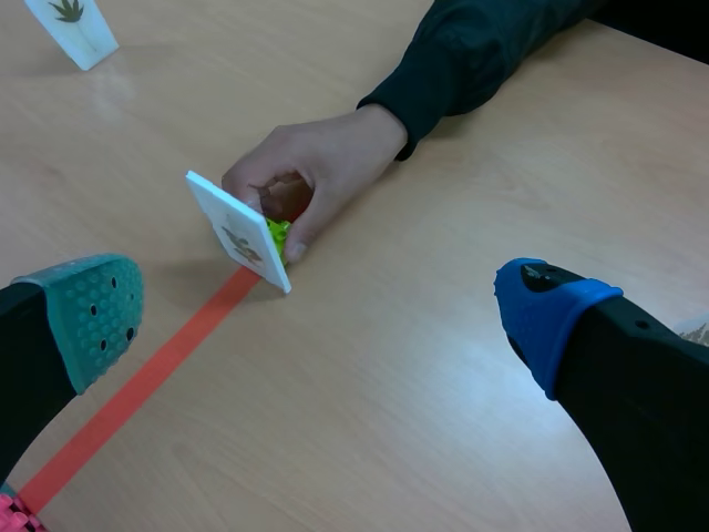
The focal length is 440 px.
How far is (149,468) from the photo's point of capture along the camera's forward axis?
0.920 ft

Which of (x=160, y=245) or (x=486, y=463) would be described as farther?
(x=160, y=245)

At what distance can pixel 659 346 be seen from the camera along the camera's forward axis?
0.07 meters

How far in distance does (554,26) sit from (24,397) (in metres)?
0.48

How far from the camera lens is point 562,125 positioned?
432mm

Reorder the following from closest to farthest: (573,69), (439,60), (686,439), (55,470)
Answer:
(686,439)
(55,470)
(439,60)
(573,69)

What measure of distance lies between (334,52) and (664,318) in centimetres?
40.8

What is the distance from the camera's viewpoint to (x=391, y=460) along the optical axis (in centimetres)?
28.8

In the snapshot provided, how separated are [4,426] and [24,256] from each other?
1.131 ft

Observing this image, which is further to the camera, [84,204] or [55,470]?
[84,204]

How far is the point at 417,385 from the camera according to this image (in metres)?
0.31

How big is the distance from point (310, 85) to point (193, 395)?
0.32 m

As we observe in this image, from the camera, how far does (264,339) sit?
323mm

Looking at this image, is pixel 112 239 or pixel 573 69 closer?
pixel 112 239

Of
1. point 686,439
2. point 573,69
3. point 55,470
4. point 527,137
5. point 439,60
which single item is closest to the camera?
point 686,439

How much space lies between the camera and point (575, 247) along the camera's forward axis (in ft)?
1.21

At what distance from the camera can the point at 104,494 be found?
0.894 feet

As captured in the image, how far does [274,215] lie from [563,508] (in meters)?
0.30

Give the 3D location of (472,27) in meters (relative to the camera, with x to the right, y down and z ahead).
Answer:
(0.091, -0.195, 0.353)

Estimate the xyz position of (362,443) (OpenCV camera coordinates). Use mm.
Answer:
(1, 122, 292)

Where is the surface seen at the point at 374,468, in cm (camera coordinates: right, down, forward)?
(0.9, 13.5, 28.6)

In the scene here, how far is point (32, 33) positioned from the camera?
1.562ft

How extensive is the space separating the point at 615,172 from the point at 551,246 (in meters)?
0.11
